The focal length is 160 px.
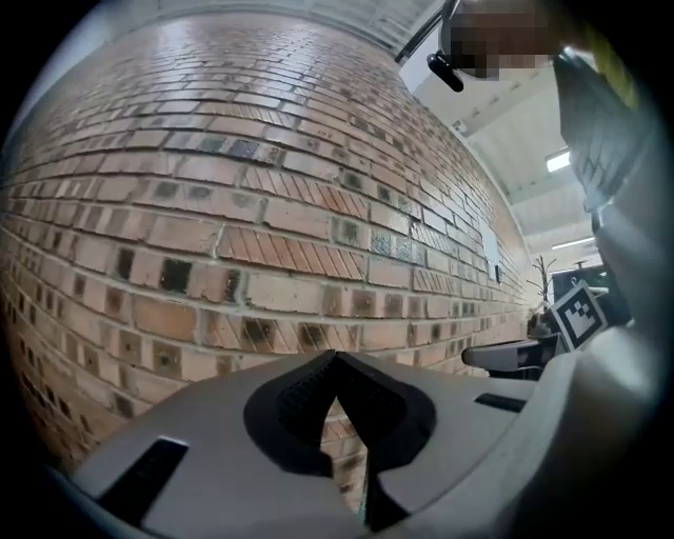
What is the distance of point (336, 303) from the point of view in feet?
0.837

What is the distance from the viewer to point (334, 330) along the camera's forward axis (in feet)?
0.810

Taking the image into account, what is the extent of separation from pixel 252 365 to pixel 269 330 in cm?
5.8

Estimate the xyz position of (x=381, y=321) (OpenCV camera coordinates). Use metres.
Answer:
(0.082, 0.100, 0.286)

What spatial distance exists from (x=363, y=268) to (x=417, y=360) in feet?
0.825

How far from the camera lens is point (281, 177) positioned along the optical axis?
24.9cm

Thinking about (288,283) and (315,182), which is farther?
(315,182)

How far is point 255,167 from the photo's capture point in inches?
9.13

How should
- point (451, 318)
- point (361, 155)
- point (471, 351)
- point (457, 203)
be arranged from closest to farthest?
1. point (471, 351)
2. point (361, 155)
3. point (451, 318)
4. point (457, 203)

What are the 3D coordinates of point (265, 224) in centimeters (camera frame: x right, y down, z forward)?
(-11.1, -6.9, 22.8)

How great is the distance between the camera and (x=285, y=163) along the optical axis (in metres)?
0.256

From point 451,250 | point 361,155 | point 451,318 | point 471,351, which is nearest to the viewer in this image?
point 471,351

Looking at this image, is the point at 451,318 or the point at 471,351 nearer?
the point at 471,351

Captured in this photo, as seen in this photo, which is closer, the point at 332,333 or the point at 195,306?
the point at 195,306

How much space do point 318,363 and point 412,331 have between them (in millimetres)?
299

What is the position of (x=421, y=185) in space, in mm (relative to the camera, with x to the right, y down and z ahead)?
(255, -255, 421)

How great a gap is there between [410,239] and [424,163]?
35.5 cm

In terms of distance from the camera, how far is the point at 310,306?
0.778 feet

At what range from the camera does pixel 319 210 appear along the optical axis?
0.269 metres

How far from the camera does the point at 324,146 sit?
0.975 feet

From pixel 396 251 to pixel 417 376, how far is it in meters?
0.288

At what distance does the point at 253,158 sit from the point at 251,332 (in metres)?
0.292

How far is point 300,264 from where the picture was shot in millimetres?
241
